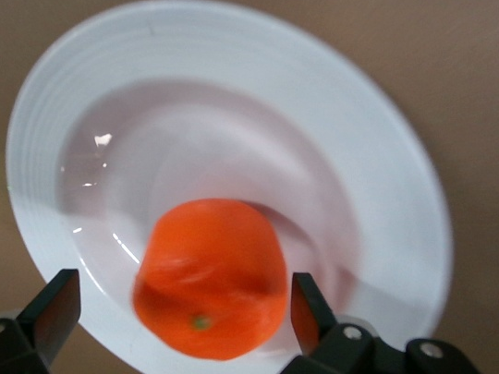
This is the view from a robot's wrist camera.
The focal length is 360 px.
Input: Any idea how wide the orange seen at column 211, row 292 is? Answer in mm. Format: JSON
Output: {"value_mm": 64}
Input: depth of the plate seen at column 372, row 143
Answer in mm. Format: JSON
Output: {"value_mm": 130}
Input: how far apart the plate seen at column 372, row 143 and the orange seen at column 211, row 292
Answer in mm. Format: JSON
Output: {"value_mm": 83}
